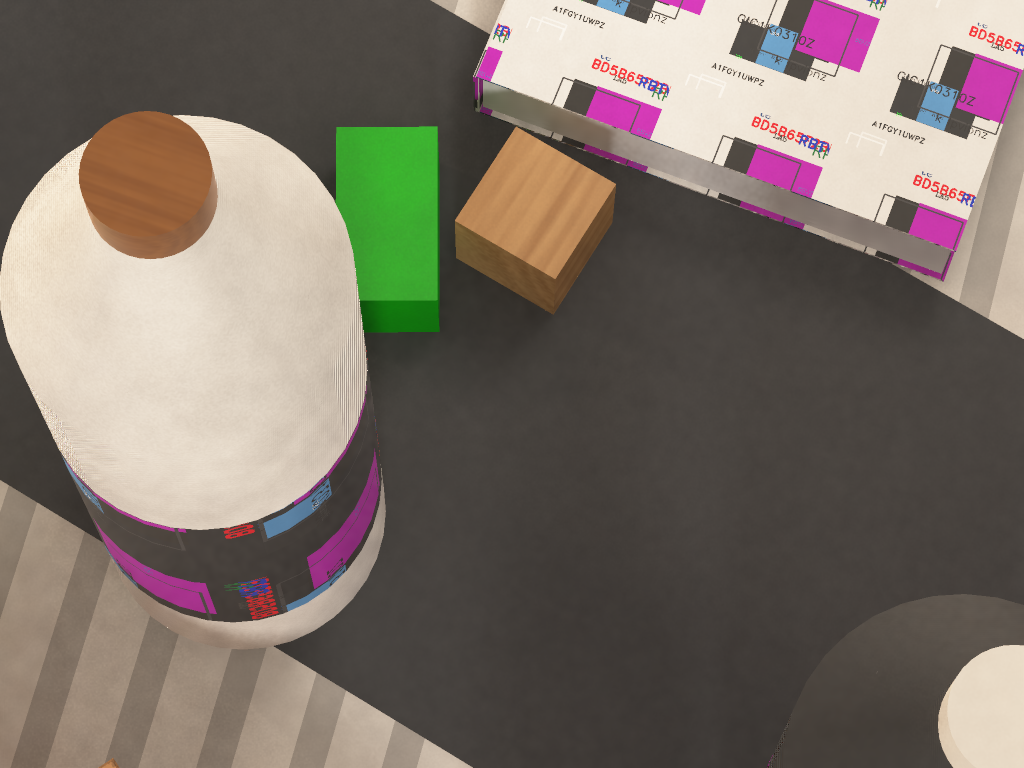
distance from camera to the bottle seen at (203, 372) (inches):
31.5
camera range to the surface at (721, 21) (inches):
42.0
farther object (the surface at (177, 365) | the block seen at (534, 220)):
block seen at (534, 220)
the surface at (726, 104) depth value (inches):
41.7
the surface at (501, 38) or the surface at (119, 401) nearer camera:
surface at (119, 401)
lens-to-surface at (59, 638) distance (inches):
41.0
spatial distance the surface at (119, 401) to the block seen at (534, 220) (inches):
10.3
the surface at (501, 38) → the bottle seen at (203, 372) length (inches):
11.6
